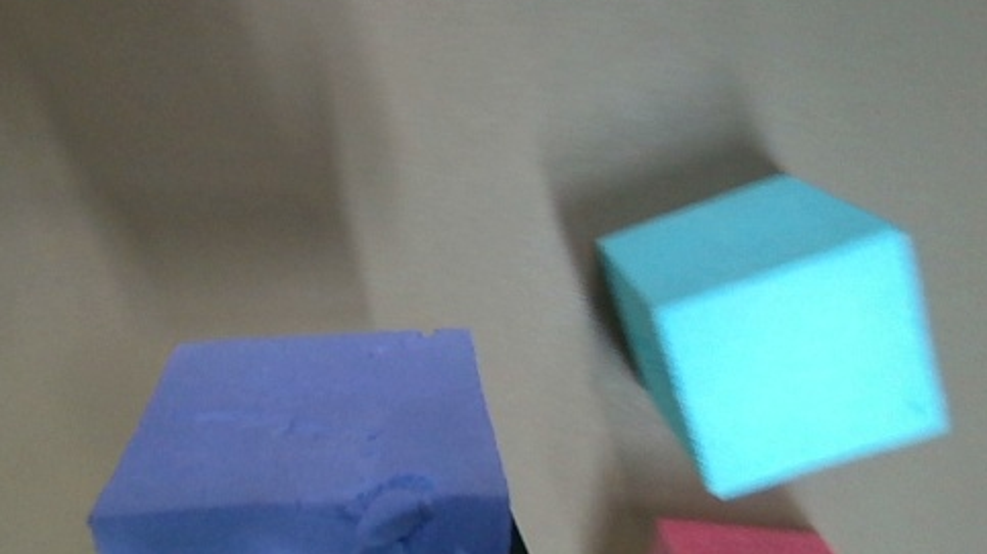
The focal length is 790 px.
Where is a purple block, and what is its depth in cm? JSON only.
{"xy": [301, 522], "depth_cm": 11.2}
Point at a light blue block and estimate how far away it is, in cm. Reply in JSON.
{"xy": [769, 301], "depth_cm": 19.2}
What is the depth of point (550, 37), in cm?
23.2
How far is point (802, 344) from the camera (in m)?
0.195
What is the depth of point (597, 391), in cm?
26.6
